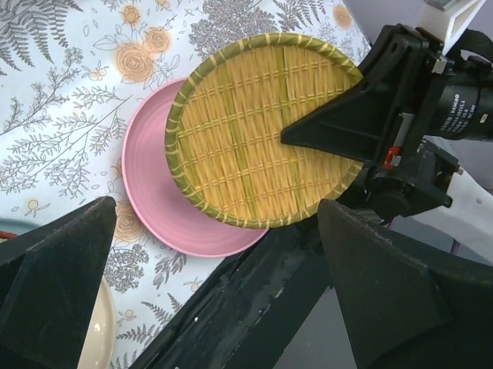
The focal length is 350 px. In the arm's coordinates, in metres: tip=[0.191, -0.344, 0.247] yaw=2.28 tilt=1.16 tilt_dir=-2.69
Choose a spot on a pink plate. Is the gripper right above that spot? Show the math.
Pink plate: at (158, 201)
Spot straight below the gripper: (103, 225)
Offset right in the picture: about 0.052 m
Offset up in the picture: about 0.025 m
Picture right, in the arm's axes = (cos(yaw), sin(yaw)) = (cos(2.28), sin(2.28)) = (-0.651, 0.759)
Picture up, in the arm's axes = (-sin(yaw), cos(yaw)) = (-0.759, -0.651)
Move = offset right * picture right + offset up * picture up = 0.052 * (-0.651, 0.759) + 0.025 * (-0.759, -0.651) = (-0.053, 0.023) m
New position = tip + move = (0.191, -0.344) + (-0.053, 0.023) = (0.138, -0.321) m
Distance to move = sqrt((-0.053)^2 + 0.023^2) = 0.058 m
Lined up (within 0.02 m)? 0.058 >= 0.02, so no
